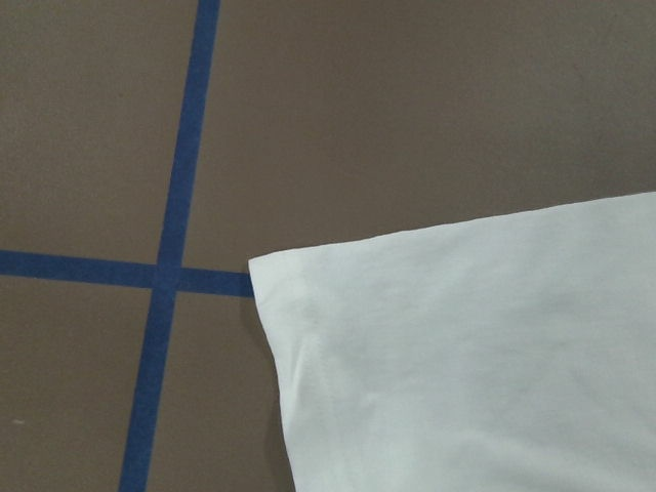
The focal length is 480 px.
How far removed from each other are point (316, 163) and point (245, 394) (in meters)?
0.101

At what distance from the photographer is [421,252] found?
206 millimetres

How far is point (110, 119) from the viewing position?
0.673ft

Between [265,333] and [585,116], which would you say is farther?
[585,116]

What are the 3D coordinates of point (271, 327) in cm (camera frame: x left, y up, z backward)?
(2.3, -3.1, -19.0)

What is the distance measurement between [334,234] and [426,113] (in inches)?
2.87

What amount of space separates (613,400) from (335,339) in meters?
0.121

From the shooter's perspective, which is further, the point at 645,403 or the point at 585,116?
the point at 585,116

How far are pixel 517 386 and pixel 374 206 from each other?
9.6 cm

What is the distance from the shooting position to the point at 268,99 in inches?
8.44

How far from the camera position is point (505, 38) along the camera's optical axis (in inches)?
9.20

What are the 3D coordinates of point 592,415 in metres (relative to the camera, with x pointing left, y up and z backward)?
(-0.110, -0.070, -0.198)

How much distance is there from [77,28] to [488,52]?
0.191m

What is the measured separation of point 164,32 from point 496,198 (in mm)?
168

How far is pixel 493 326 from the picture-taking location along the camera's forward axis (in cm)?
20.2

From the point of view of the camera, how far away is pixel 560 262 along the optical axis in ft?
0.693

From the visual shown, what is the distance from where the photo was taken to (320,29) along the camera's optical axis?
0.225m

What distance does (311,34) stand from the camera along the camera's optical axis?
0.733ft

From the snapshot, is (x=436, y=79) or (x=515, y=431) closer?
(x=515, y=431)

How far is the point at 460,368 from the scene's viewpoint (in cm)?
19.6

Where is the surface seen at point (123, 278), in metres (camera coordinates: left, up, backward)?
(0.082, -0.012, -0.192)
